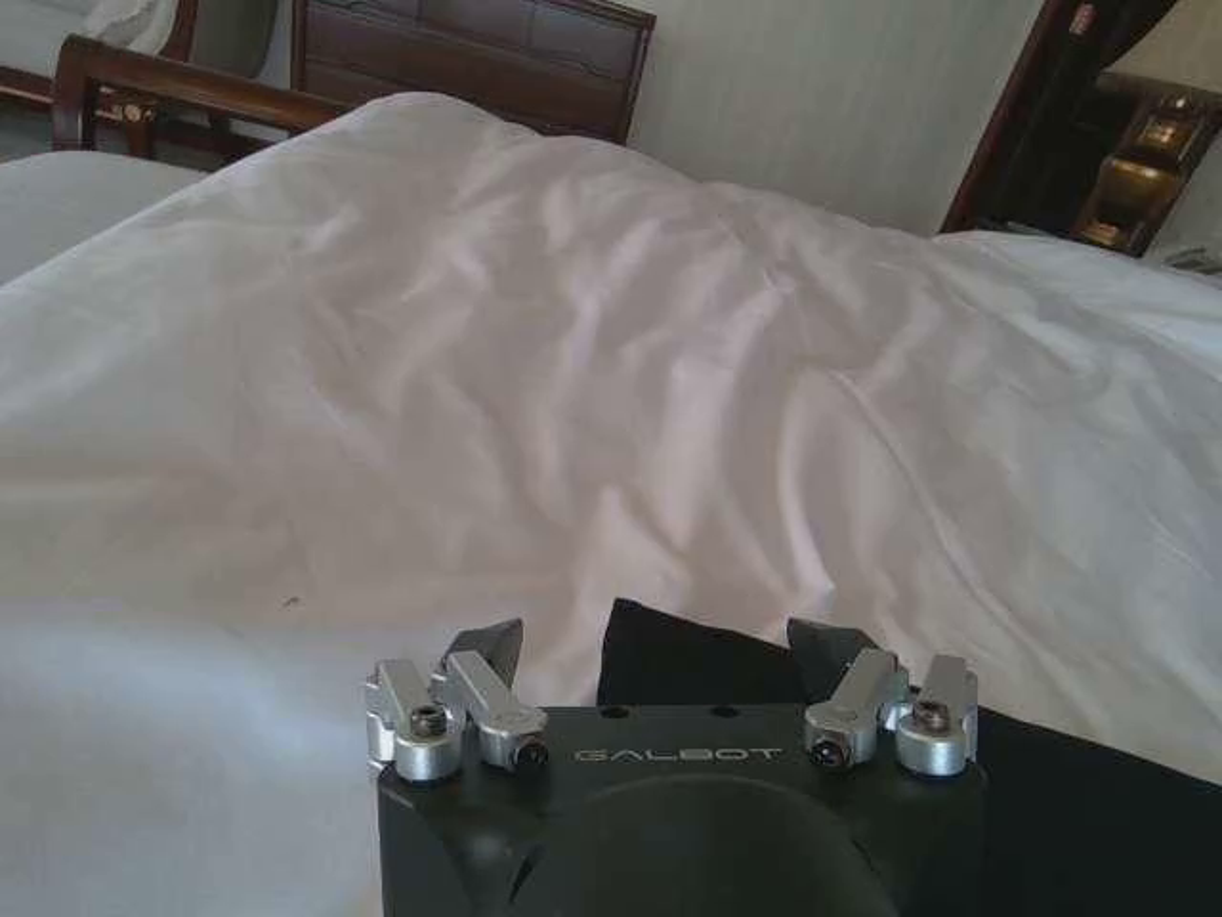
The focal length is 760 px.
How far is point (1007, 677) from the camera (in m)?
0.294
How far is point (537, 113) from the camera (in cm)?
260.2
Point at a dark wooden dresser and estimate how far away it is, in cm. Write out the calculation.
Position in the image: (554, 65)
Edges: (295, 29), (641, 75)
Apparent span = sqrt((641 - 295)^2 + (75 - 29)^2) = 349 px
Physical span ≈ 113.8 cm
Depth = focal length * physical span / apparent span = 760 * 113.8 / 349 = 247.8 cm
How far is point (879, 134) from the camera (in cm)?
319.6
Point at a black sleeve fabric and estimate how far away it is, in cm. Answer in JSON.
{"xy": [1096, 830], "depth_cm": 22.4}
